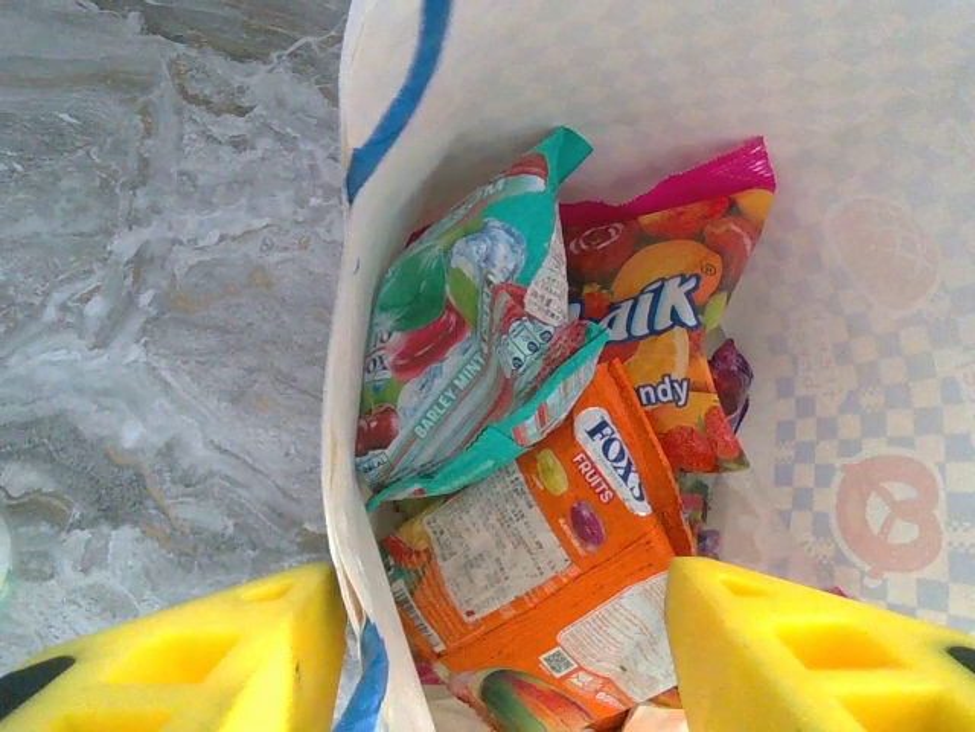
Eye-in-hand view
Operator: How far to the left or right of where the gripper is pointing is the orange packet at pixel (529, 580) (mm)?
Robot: Right 11 mm.
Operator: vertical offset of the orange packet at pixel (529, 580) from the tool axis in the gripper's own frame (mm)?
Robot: Down 104 mm.
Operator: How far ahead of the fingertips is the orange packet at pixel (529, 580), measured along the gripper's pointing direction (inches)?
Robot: About 4.2 in.
